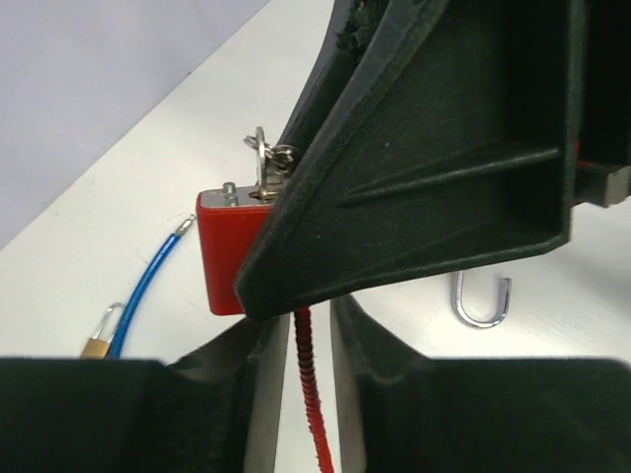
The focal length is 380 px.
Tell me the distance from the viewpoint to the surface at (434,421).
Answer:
3.8 cm.
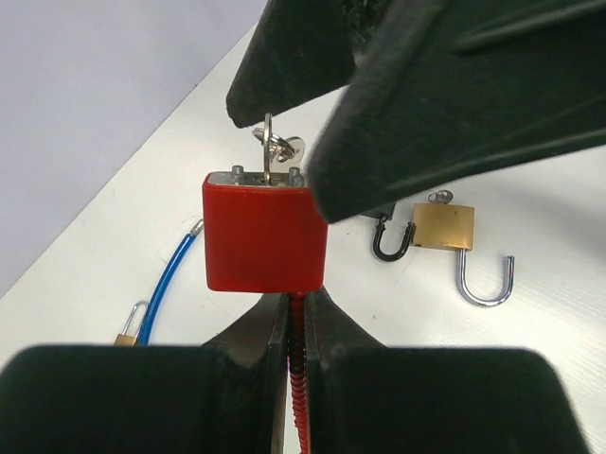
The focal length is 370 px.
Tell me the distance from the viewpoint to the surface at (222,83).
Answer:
61.6 cm.
